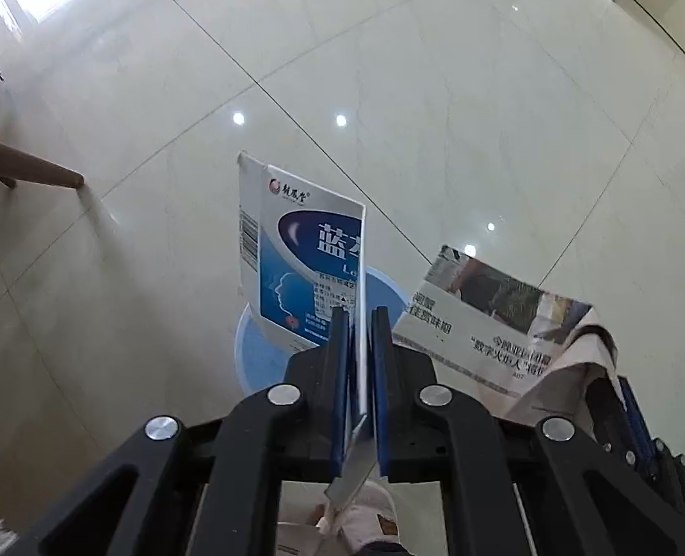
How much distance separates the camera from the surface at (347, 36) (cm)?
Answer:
88.0 cm.
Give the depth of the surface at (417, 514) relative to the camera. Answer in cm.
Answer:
69.7 cm.
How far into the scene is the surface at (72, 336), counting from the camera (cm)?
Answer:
67.6 cm.
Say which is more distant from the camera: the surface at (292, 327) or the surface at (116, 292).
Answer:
The surface at (116, 292).
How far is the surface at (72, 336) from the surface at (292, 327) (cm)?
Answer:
75.2 cm.
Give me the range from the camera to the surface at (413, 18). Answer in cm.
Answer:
91.7 cm.
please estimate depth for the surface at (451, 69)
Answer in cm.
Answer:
89.2 cm.
